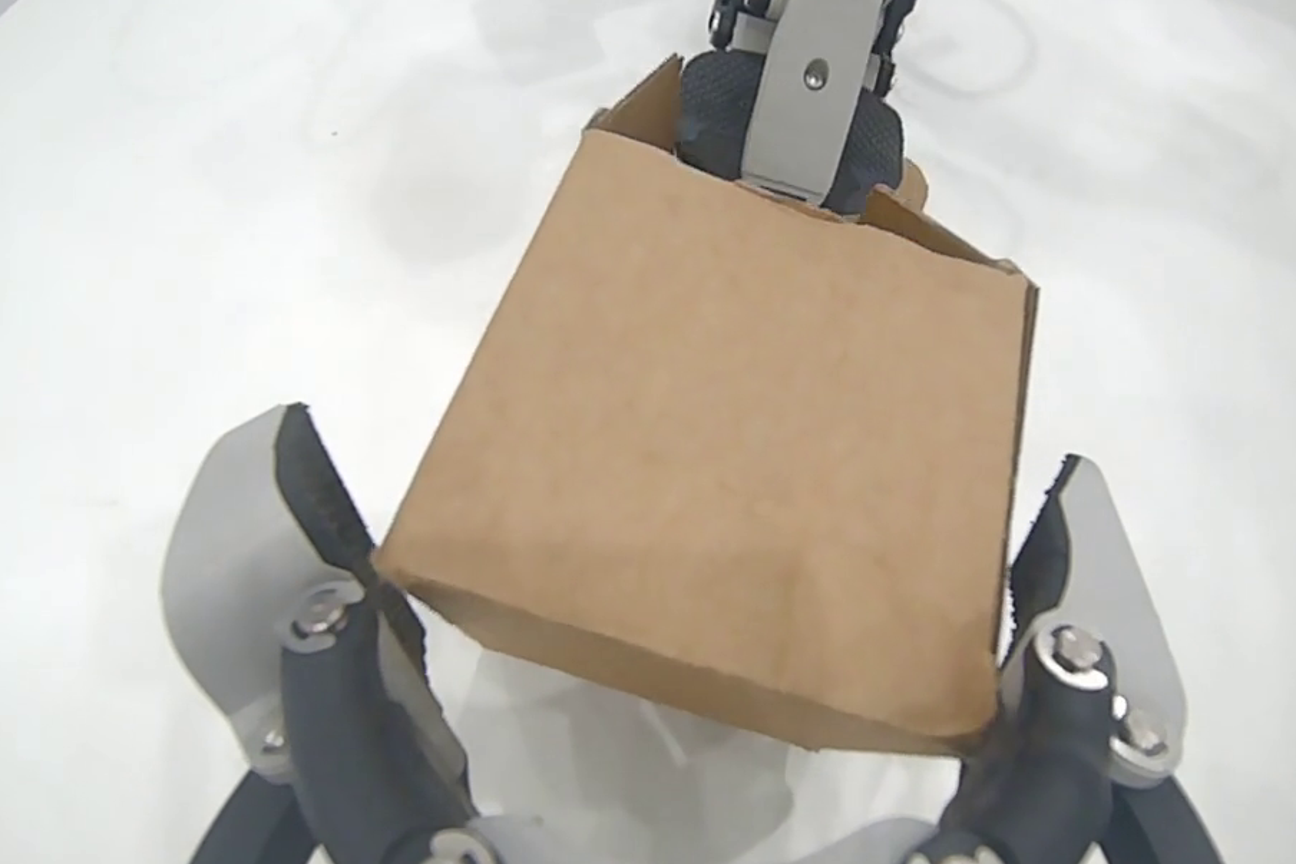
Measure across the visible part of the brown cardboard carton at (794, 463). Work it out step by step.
Real size ≈ 8.6 cm
Endpoints: (480, 342), (1007, 546)
Size in pixels = √((1007 − 480)² + (546 − 342)²) = 565 px
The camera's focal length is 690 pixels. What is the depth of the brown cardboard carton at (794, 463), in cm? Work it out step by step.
Distance from the camera = focal length × real size / size in pixels = 690 × 8.6 / 565 = 10.5 cm
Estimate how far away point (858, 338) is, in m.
0.113
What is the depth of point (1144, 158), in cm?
25.9
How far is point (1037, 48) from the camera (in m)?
0.276
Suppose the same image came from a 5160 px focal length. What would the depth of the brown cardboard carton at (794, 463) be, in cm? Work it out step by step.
Distance from the camera = focal length × real size / size in pixels = 5160 × 8.6 / 565 = 78.5 cm
